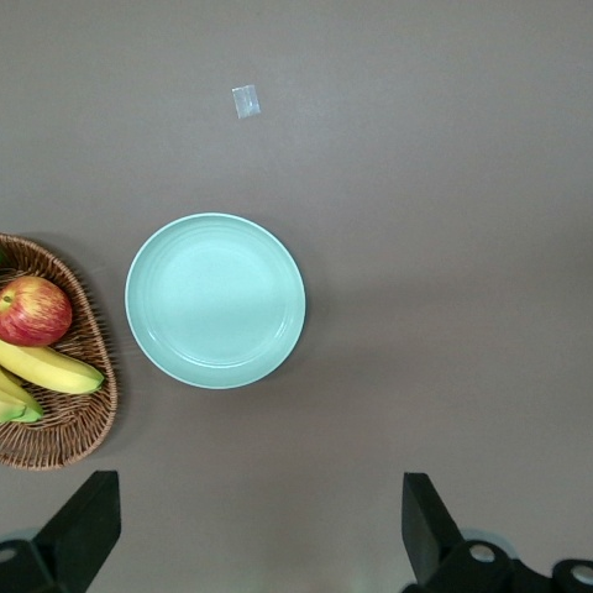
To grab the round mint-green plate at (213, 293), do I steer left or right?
I'm going with left.
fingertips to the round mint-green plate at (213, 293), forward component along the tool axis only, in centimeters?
Something like 38.7 centimeters.
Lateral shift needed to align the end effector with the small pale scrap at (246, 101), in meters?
That's 0.040 meters left.
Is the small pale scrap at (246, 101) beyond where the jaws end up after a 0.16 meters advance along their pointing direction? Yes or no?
yes
